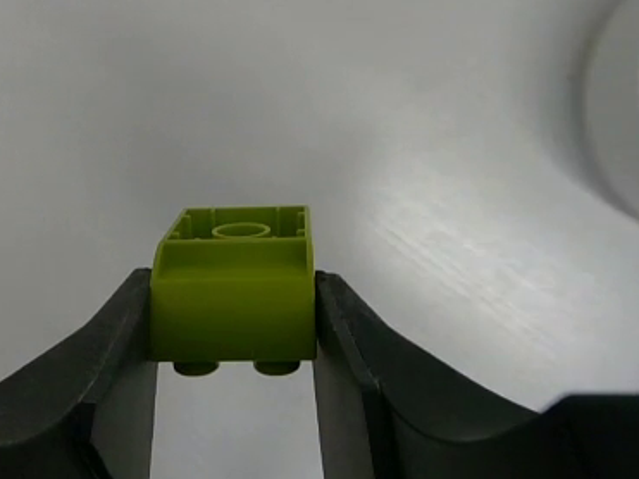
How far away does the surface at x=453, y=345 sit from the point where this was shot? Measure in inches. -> The surface at x=453, y=345 lies at roughly 15 inches from the camera.
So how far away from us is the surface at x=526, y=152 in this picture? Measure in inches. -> Along the camera's viewing axis, the surface at x=526, y=152 is 14 inches out.
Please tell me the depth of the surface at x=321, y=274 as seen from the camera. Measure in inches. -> The z-distance from the camera to the surface at x=321, y=274 is 6 inches.
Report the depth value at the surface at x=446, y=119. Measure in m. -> Measured from the camera, the surface at x=446, y=119 is 0.37 metres away.
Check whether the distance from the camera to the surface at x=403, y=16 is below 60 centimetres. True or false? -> True
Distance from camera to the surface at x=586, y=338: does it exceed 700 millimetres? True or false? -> False
